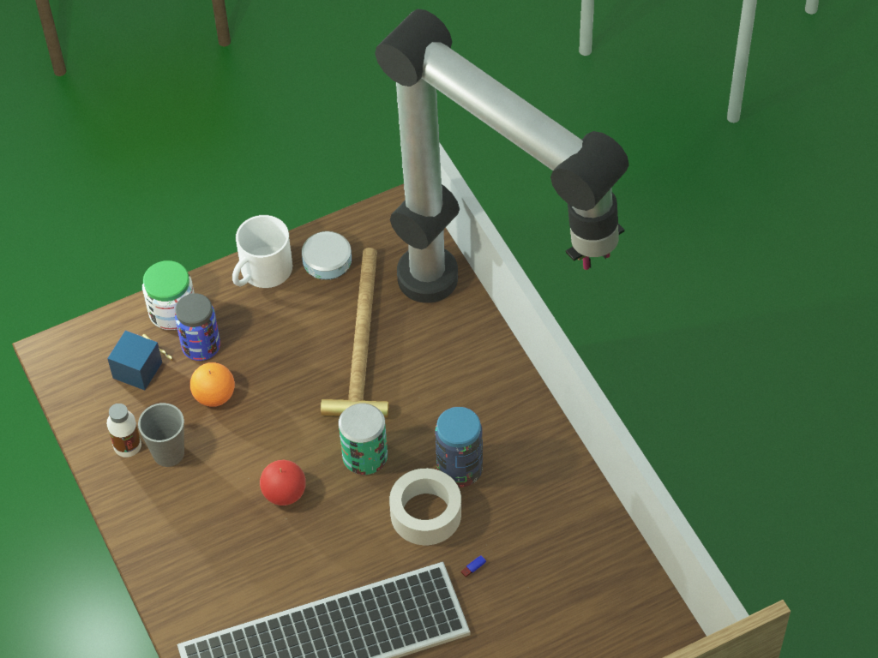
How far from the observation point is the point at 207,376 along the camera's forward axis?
137.43 inches

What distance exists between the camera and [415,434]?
11.474ft

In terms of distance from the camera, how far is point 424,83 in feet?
10.540

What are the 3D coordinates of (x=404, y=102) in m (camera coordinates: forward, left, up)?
(3.252, 0.053, 0.347)

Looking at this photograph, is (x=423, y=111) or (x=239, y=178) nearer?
(x=423, y=111)

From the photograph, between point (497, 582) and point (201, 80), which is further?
point (201, 80)

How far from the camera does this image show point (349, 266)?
3683mm

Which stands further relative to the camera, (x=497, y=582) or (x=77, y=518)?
(x=77, y=518)

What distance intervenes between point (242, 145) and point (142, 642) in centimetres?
121.7

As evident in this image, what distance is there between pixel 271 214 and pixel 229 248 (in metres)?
0.124

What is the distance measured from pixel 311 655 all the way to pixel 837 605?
4.039ft

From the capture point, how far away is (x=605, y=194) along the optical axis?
3125 mm

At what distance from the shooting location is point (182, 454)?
11.379 feet

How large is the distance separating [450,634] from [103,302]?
1.495 m

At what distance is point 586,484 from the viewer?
11.277ft

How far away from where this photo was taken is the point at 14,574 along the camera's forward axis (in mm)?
4114

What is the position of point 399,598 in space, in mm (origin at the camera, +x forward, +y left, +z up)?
(3313, 61, -421)

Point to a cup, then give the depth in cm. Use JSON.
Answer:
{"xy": [163, 433], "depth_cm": 348.1}

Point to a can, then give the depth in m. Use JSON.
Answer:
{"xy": [327, 255], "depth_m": 3.664}
